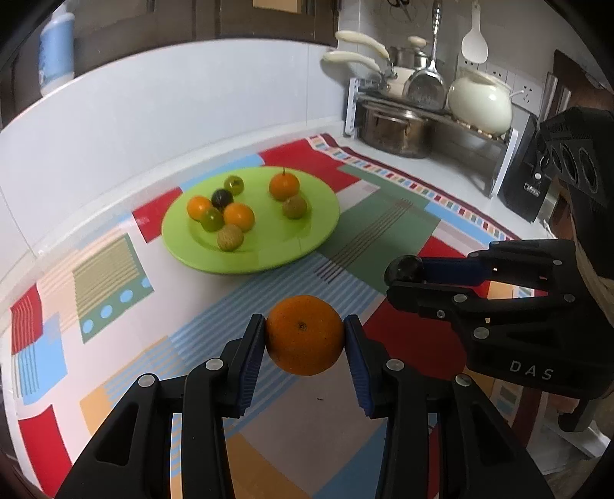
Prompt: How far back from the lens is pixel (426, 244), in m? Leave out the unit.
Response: 0.265

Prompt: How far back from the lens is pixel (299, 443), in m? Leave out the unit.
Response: 0.123

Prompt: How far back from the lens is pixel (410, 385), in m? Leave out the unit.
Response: 0.064

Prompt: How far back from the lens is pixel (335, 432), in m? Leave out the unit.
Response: 0.129

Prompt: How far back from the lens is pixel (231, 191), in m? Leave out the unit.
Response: 0.310

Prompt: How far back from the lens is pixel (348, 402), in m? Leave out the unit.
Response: 0.145

